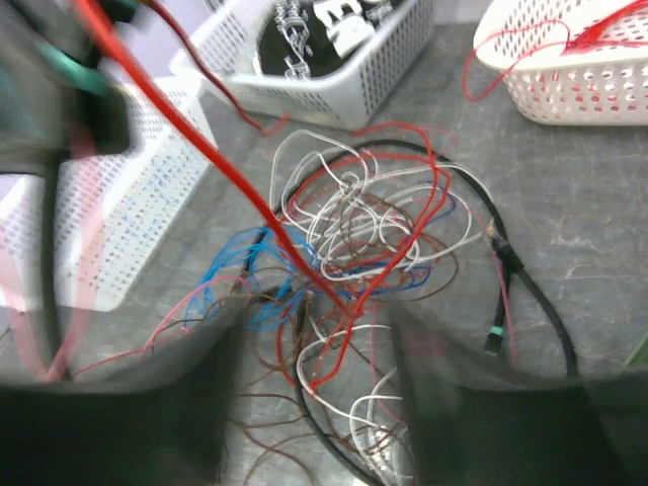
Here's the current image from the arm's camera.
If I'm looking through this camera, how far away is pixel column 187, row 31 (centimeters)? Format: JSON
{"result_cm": 74.8}
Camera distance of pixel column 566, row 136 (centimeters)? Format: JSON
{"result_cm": 36.8}
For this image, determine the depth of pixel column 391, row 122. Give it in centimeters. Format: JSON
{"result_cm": 47.5}
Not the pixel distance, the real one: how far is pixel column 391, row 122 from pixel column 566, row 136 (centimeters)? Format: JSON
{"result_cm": 18.7}
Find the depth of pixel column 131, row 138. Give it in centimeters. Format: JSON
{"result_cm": 9.2}
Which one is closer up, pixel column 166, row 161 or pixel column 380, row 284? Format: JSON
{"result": "pixel column 380, row 284"}
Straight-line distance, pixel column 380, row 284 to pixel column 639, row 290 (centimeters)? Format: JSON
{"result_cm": 19.1}
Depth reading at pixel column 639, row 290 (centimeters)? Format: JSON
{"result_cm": 27.9}
